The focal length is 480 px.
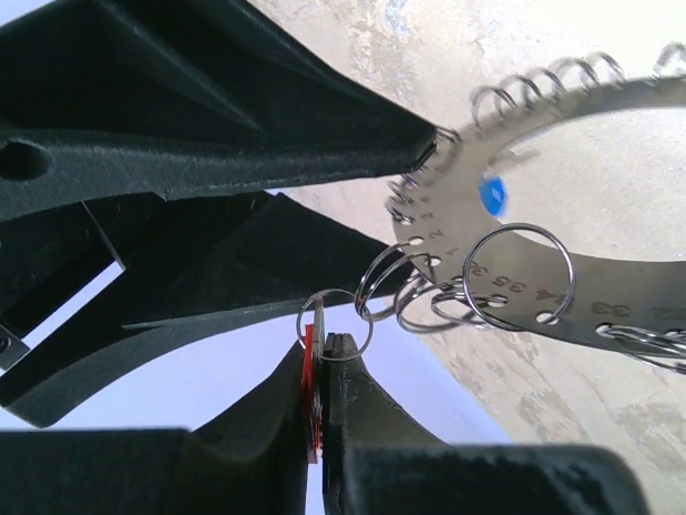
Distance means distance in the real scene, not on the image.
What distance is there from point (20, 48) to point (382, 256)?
0.100 metres

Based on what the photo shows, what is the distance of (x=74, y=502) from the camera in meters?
0.031

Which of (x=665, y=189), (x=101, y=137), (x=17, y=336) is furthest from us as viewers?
(x=665, y=189)

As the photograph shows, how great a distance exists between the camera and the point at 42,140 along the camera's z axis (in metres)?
0.087

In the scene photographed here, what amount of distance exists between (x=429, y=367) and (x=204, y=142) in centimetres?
67.0

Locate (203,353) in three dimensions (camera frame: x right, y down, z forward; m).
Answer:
(-0.206, 0.141, 0.703)

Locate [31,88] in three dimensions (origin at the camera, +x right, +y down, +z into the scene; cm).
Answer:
(-6.7, -3.6, 10.3)

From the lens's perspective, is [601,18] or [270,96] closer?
[270,96]

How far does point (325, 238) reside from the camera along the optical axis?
15.0cm

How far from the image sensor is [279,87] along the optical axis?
112 mm

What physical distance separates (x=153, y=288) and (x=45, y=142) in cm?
5.9

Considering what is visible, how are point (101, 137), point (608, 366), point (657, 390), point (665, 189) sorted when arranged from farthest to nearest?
point (608, 366), point (657, 390), point (665, 189), point (101, 137)

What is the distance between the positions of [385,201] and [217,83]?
46.5cm

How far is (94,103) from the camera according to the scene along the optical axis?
10.7cm

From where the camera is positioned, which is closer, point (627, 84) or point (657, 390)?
point (627, 84)

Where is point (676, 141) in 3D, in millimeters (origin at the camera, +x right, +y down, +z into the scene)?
(195, -68, 273)

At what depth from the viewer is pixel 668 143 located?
0.909 ft

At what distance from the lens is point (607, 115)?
29.8cm

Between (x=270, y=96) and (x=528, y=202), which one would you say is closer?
(x=270, y=96)

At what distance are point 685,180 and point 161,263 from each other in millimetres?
298

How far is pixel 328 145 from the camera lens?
0.101 metres

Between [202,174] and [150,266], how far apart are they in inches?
2.23

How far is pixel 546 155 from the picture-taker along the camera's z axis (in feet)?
1.148
